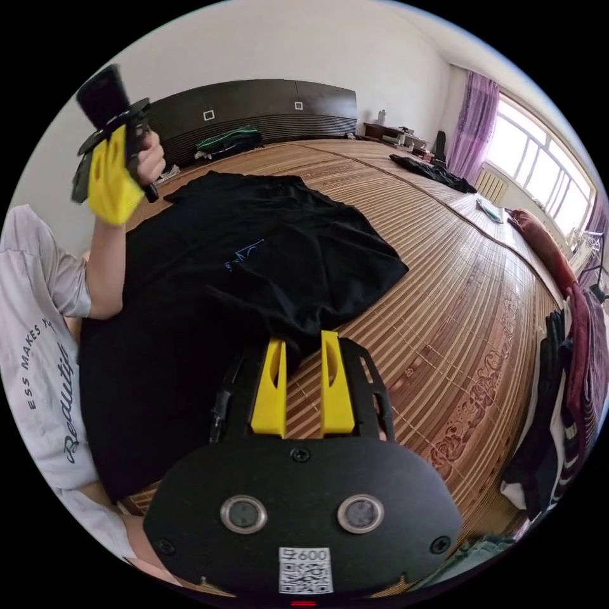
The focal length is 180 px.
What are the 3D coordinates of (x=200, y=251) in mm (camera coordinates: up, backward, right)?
(151, -383, -261)

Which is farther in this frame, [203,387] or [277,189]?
[277,189]

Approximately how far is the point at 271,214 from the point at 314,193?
0.183 metres

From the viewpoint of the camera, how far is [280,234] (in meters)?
0.403

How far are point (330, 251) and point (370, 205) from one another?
28.1 cm

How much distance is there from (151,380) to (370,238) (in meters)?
0.531

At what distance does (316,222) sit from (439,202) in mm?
625

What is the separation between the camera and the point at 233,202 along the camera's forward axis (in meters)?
0.505

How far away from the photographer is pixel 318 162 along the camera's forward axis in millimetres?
725

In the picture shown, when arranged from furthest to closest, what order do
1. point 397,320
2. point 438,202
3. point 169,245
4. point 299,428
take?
point 438,202 > point 169,245 > point 397,320 > point 299,428

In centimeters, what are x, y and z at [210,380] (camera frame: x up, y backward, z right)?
(-10.3, -23.6, -14.4)

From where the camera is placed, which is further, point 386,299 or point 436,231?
point 436,231

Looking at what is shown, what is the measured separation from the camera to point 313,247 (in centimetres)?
37.2

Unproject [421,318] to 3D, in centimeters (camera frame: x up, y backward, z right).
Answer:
(-1.1, -27.8, 20.7)

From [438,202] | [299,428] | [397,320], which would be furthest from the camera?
[438,202]

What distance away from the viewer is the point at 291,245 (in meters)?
0.378

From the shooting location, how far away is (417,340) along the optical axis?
257 millimetres

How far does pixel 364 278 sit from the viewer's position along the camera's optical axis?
0.325 m

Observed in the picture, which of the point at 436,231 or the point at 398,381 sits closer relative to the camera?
the point at 398,381

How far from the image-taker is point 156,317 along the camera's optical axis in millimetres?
294

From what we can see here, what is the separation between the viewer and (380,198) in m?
0.517

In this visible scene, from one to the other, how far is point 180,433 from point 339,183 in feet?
2.742

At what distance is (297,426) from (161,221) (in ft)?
2.529
